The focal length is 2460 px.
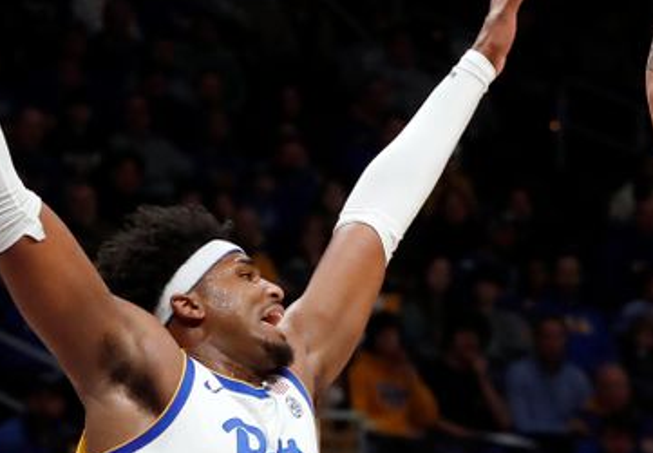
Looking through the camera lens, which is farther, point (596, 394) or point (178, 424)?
point (596, 394)

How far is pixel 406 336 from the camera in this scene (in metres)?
14.1

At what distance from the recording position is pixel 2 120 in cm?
1459

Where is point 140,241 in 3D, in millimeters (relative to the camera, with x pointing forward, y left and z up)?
(5214, 392, -32)

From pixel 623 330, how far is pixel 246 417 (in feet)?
34.2

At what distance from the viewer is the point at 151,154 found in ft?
48.6

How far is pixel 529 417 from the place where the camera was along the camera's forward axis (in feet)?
46.1

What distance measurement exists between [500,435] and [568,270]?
186 centimetres

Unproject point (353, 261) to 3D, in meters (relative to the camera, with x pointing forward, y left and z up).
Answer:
(5.46, -0.06, -0.08)

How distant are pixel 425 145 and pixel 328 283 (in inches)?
16.2

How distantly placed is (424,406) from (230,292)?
8.57 metres

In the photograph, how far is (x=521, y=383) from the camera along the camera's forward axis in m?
14.1

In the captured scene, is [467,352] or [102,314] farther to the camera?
[467,352]

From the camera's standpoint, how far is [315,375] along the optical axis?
533 cm

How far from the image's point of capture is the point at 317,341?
5.38m

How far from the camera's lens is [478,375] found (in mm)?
13797

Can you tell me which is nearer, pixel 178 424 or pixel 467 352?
pixel 178 424

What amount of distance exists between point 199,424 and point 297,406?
319 millimetres

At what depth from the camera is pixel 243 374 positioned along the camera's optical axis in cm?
509

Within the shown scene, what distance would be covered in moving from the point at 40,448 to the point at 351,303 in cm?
704

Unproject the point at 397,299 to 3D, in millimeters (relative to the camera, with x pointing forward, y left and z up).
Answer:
(14411, -413, -428)
